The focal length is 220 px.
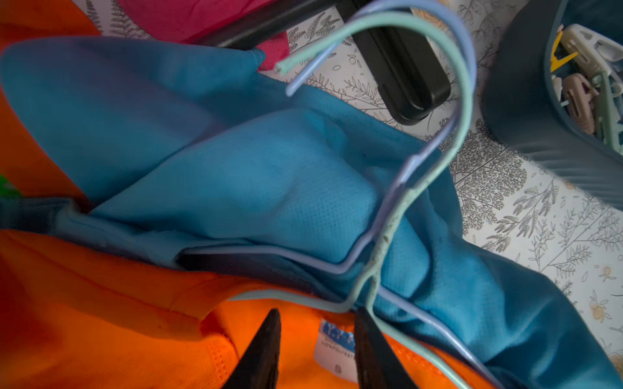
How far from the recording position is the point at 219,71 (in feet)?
0.474

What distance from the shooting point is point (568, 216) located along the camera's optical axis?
22.8cm

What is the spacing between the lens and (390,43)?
17.5 cm

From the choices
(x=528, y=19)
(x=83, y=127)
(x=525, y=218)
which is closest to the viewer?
(x=83, y=127)

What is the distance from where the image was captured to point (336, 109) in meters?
0.186

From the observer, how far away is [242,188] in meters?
0.088

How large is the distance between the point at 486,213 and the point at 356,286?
7.85 inches

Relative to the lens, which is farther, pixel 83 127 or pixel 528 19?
pixel 528 19

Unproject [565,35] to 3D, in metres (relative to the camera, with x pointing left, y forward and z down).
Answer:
(-0.253, 0.221, -0.150)

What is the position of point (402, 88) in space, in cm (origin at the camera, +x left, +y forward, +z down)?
(-7.1, 17.9, -8.1)

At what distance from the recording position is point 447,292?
8.9 centimetres

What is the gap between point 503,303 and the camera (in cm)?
9.2

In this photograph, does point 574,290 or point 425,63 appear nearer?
point 425,63

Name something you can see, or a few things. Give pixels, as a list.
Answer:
- orange shirt [135, 303]

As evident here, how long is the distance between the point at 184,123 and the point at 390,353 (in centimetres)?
10.9

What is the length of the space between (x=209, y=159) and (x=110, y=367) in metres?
0.104

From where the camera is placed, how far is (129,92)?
0.093 meters

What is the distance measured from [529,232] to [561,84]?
148mm
